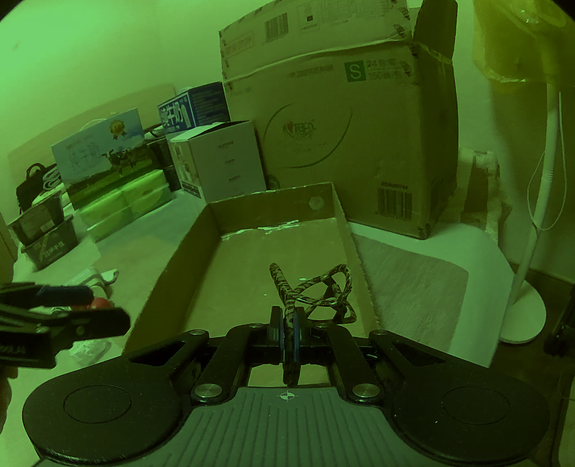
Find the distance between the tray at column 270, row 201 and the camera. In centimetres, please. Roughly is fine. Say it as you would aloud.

Forty-four centimetres

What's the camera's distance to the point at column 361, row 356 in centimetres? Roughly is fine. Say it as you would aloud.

Seven centimetres

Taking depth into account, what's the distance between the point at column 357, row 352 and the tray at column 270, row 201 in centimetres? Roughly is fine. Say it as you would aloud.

Thirty-eight centimetres

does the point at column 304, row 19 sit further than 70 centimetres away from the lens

No

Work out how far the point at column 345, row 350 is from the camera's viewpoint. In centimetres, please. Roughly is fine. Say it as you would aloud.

Eight centimetres

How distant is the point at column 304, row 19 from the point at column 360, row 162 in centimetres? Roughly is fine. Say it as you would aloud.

Twenty-four centimetres

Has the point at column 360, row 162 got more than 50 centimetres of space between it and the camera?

No

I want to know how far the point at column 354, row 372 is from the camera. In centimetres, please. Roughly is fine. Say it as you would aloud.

Six centimetres

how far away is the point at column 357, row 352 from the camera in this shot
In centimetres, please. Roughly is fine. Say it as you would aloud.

Seven centimetres

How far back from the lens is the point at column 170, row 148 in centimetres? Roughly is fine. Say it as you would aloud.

Forty-nine centimetres

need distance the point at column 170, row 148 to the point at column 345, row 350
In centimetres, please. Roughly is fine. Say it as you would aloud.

Fifty-four centimetres

